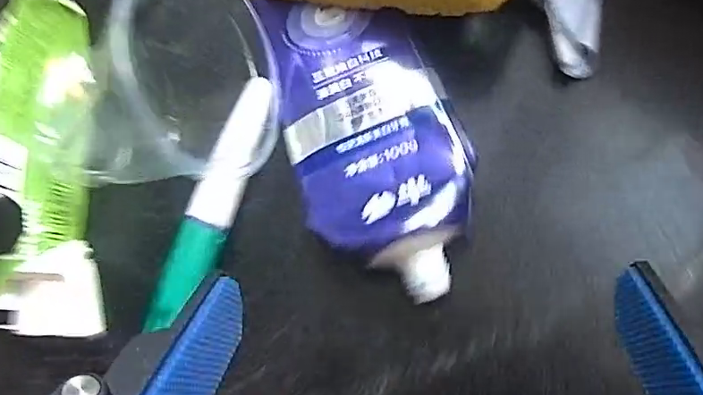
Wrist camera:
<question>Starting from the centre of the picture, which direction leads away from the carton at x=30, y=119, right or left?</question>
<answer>right</answer>
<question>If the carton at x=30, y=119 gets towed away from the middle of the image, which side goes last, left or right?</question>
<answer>right</answer>
